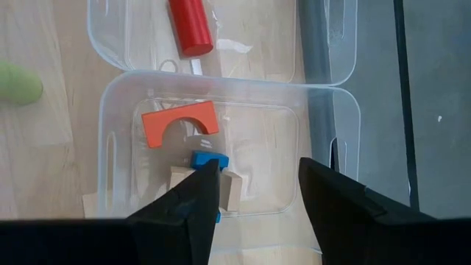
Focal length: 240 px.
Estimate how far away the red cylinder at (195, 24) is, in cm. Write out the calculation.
Physical size ≈ 2.8 cm
Edges: (176, 30), (207, 21)
Size in pixels = √((207 − 176)² + (30 − 21)²) = 32 px
Distance from the camera = focal length × physical size / size in pixels = 240 × 2.8 / 32 = 21.0 cm
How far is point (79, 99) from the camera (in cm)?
21.2
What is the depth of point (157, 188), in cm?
23.4
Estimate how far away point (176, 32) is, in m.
0.22
